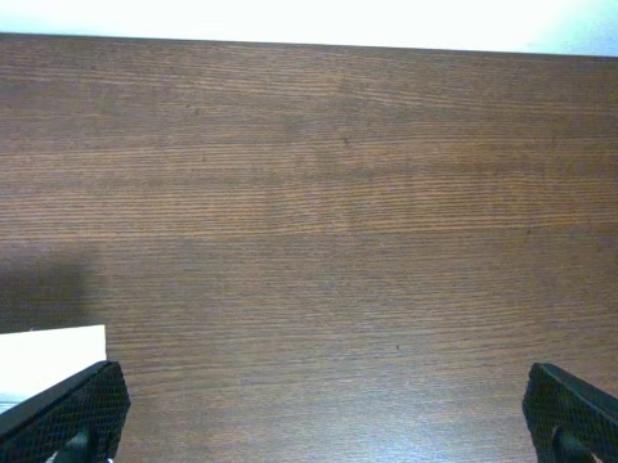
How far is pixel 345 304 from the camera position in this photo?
11.96 inches

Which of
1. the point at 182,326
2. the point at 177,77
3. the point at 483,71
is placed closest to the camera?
the point at 182,326

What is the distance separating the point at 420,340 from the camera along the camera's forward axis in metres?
0.306

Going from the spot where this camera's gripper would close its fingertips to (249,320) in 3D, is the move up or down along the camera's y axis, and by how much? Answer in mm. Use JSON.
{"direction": "down", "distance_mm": 28}

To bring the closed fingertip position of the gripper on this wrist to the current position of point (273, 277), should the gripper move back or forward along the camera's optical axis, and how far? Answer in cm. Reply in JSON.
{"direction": "forward", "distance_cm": 20.5}

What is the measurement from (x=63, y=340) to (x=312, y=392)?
0.159m

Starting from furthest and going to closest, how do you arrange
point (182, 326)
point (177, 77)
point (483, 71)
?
point (483, 71), point (177, 77), point (182, 326)

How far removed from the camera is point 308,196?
1.022ft

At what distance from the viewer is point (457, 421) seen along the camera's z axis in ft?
0.988

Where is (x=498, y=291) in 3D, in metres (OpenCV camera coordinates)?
(0.148, 0.046, 0.319)

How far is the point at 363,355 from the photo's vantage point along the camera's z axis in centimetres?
30.0

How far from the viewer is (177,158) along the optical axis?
0.304 metres

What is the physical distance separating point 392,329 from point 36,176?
272mm

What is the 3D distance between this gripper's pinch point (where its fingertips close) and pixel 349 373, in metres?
0.215

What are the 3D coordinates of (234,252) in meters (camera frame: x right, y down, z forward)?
(-0.052, 0.015, 0.299)

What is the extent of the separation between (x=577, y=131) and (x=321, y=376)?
295 mm

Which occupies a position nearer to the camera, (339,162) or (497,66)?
(339,162)

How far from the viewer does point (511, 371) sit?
311 millimetres

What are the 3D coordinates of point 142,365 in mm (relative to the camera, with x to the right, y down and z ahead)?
(-111, 90, 282)

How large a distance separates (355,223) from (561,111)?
0.209 m

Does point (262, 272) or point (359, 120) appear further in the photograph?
point (359, 120)

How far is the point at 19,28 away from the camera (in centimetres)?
29.8

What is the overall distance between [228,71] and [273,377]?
22.7cm

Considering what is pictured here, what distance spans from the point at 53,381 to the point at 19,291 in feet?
0.210

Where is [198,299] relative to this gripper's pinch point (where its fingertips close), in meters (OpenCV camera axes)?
(-0.079, 0.012, 0.197)

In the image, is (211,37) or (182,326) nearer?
(182,326)

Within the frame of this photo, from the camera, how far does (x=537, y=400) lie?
3.48 inches
